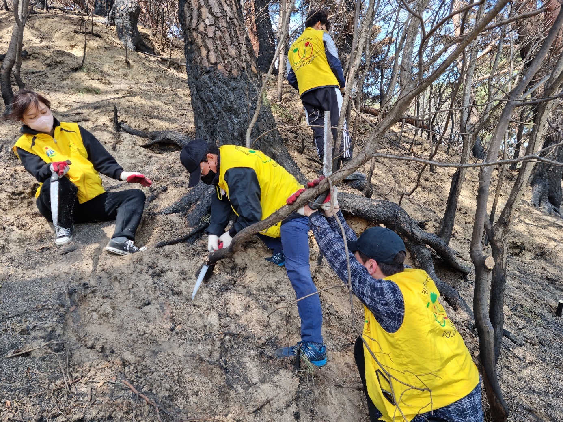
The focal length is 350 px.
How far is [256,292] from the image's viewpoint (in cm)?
285

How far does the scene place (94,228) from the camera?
10.6 feet

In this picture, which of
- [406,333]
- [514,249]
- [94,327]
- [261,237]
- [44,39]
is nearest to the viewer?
[406,333]

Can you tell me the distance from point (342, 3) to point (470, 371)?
4.22 metres

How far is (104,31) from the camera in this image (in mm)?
6848

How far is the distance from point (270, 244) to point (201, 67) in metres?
1.98

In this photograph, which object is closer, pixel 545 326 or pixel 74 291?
pixel 74 291

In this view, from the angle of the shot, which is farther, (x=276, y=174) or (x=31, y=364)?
(x=276, y=174)

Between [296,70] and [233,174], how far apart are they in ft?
6.67

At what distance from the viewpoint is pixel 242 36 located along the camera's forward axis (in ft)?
12.2

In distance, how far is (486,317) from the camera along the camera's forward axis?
2.50 m

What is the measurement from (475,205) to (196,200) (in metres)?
4.27

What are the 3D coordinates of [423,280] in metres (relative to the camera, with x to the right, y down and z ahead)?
(0.79, 0.39, 1.96)

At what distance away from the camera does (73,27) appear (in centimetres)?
638

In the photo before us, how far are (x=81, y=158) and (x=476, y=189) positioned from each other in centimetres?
562

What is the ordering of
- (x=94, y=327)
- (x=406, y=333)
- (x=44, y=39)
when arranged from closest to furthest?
(x=406, y=333) < (x=94, y=327) < (x=44, y=39)

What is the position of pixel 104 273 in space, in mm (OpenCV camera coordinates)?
(-1337, 475, 2676)

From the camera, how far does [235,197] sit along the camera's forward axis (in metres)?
2.48

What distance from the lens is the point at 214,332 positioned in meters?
2.46

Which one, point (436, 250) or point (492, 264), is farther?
point (436, 250)

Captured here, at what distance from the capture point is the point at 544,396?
8.73ft

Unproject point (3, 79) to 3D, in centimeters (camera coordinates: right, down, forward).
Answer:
(-322, -152, 409)

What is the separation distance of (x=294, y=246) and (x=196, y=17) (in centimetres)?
264
